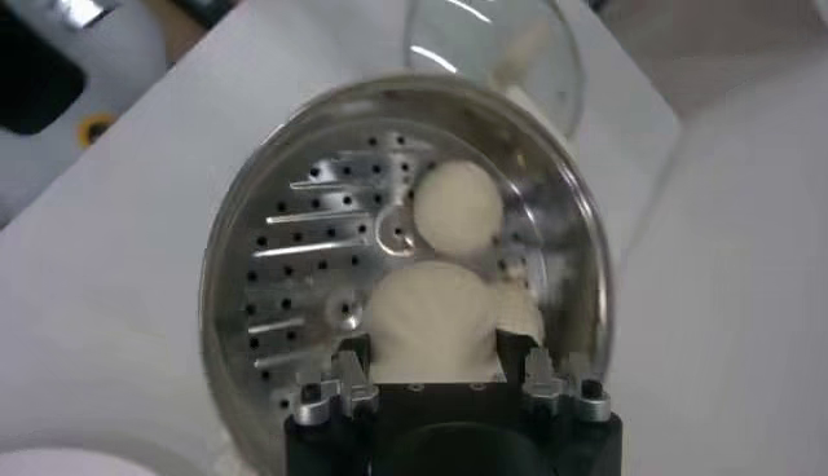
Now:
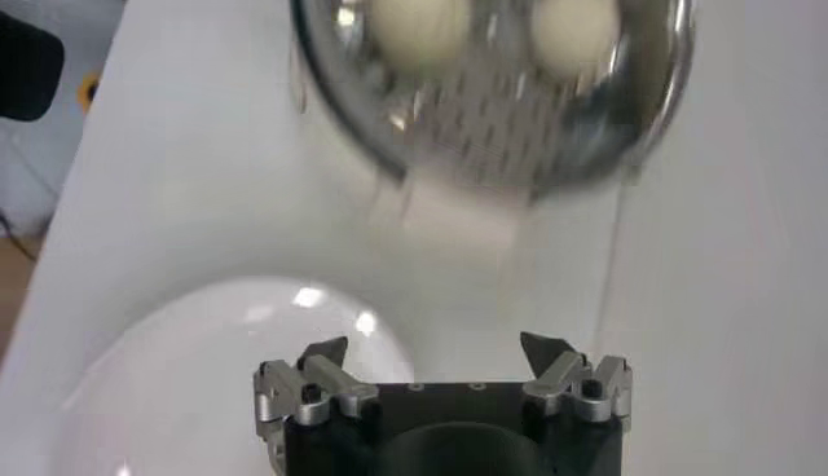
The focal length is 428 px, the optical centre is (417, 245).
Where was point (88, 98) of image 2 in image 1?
[88, 139]
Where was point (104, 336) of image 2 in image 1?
out of view
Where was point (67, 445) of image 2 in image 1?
out of view
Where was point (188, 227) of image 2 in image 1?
[58, 362]
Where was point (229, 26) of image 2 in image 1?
[198, 177]
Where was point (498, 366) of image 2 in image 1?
out of view
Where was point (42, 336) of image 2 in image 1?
out of view
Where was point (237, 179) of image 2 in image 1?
[136, 326]
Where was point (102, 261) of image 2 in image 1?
out of view
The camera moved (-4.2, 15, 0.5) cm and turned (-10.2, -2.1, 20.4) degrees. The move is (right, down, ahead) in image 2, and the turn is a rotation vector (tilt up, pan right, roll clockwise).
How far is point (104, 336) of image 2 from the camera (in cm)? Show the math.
Match in image 1: out of view, so can't triangulate
Estimated depth ≈ 36.2 cm
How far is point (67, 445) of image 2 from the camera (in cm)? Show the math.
Match in image 1: out of view, so can't triangulate
Estimated depth ≈ 33.5 cm
